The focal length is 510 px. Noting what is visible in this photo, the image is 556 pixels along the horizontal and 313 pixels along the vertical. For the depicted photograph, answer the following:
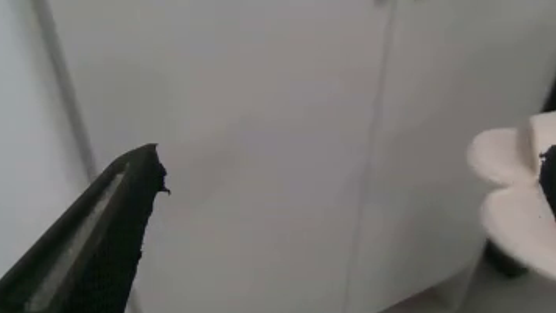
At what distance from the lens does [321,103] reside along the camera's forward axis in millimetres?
299

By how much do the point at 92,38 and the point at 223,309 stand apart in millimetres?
222

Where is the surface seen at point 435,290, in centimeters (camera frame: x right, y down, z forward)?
(19.7, 16.9, 62.1)

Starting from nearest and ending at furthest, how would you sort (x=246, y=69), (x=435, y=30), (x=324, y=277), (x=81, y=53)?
1. (x=81, y=53)
2. (x=246, y=69)
3. (x=435, y=30)
4. (x=324, y=277)

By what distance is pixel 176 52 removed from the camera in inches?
9.16

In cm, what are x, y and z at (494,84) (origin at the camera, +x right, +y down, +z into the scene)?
(16.7, -5.6, 38.6)

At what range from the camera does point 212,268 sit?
0.330 metres

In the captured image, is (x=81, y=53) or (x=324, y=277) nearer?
(x=81, y=53)

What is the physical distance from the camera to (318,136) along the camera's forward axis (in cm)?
31.2

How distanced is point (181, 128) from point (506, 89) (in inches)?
10.82

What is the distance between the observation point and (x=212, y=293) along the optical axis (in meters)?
0.345

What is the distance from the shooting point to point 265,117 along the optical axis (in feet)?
0.924

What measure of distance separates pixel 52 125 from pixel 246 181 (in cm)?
11.5

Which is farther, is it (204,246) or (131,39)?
(204,246)

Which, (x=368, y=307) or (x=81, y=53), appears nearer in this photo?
(x=81, y=53)

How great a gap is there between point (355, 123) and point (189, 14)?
13.8 cm

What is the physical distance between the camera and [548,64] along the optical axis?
16.45 inches

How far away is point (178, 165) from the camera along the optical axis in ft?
0.879

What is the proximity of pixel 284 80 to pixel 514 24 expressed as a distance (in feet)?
0.638

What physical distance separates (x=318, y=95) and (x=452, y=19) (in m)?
0.105

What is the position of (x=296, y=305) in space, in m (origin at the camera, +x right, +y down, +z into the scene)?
(0.015, 0.124, 0.417)

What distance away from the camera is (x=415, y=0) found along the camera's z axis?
29.4cm

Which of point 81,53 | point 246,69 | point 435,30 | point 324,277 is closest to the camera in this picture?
point 81,53
